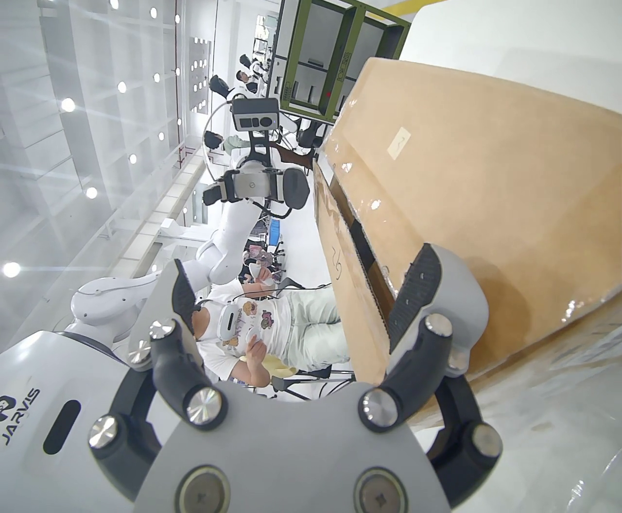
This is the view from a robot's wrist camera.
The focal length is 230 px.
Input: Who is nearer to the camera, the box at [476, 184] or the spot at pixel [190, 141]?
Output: The box at [476, 184] is closest.
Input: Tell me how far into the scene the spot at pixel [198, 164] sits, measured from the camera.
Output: Approximately 654.7 centimeters.
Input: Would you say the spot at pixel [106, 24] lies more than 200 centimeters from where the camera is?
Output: Yes.
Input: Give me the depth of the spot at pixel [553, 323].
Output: It's about 7.0 centimeters away.
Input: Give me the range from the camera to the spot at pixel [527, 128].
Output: 8.6 centimeters, roughly.
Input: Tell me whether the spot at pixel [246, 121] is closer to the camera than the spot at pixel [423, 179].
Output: No.
